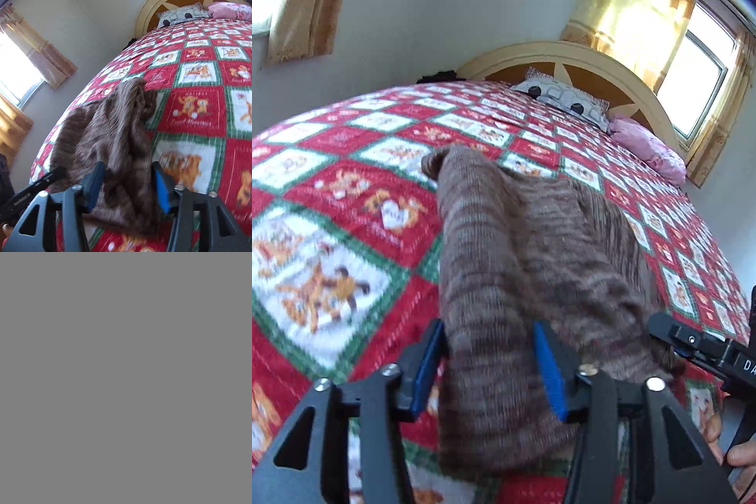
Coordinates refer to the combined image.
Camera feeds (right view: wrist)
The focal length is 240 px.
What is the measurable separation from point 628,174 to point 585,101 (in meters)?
0.841

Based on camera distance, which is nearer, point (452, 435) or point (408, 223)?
point (452, 435)

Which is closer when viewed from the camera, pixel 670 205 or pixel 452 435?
pixel 452 435

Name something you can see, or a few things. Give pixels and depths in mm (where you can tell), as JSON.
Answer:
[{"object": "headboard", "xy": [575, 58]}, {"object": "bedspread", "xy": [312, 217], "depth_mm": 135}]

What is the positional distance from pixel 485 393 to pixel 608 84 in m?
1.817

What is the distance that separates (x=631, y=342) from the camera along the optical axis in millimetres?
155

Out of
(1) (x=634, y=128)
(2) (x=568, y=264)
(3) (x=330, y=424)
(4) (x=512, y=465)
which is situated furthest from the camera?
(1) (x=634, y=128)

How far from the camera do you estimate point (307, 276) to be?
10.8 cm

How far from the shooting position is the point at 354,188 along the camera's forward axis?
0.174 metres

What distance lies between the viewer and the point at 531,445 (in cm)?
8.1

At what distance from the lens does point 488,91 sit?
83.0cm

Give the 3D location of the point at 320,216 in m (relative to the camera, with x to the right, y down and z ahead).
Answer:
(-0.137, -0.029, 0.139)

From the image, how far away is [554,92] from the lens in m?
1.145

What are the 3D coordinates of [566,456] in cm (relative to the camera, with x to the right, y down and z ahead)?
(3.5, 10.4, 8.5)

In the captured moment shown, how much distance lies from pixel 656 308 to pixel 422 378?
0.226 meters

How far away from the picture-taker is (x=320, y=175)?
16.7 centimetres

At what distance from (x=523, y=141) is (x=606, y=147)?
59.9cm

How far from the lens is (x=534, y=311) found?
0.127m
